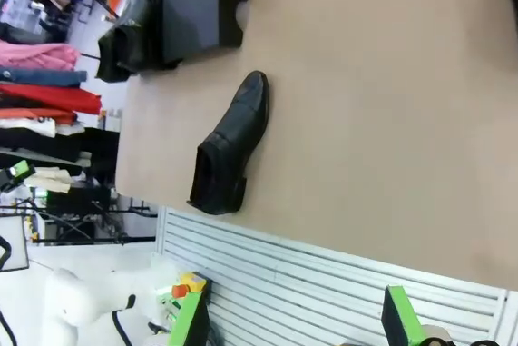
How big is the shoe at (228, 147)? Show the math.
Real size ≈ 26.8 cm
Opposite edges: (208, 212), (252, 72)
Apparent size = sqrt((252 - 208)^2 + (212 - 72)^2) = 147 px
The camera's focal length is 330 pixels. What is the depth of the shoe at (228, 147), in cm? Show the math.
Depth = focal length * real size / apparent size = 330 * 26.8 / 147 = 60.2 cm
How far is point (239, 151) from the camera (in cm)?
56.0
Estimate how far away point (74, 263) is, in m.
1.001
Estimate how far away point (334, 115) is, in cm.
50.5
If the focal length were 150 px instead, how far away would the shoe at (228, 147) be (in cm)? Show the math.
Depth = focal length * real size / apparent size = 150 * 26.8 / 147 = 27.3 cm
